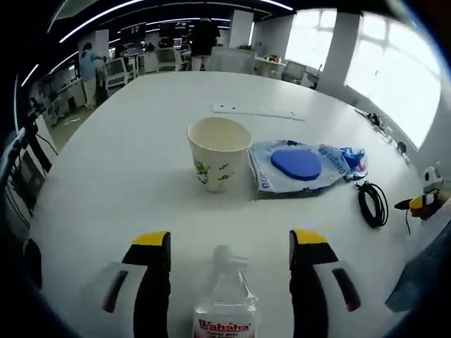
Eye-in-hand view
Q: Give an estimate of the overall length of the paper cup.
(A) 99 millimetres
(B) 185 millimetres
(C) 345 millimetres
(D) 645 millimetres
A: A
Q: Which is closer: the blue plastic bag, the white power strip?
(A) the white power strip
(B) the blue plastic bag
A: B
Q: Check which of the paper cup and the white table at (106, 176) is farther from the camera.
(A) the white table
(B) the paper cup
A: A
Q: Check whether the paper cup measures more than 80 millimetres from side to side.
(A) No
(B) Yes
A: A
